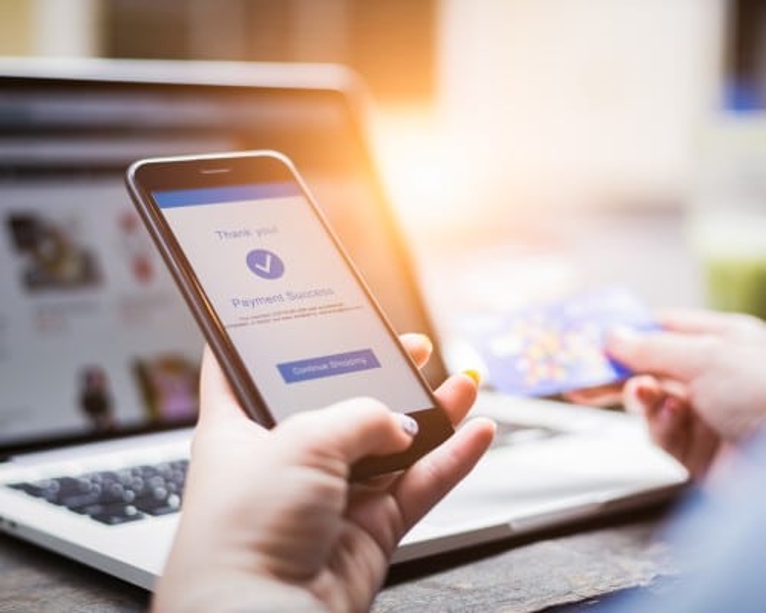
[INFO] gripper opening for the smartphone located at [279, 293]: 6.3 cm
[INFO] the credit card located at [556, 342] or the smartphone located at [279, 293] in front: The smartphone
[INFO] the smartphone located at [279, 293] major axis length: 15.1 cm
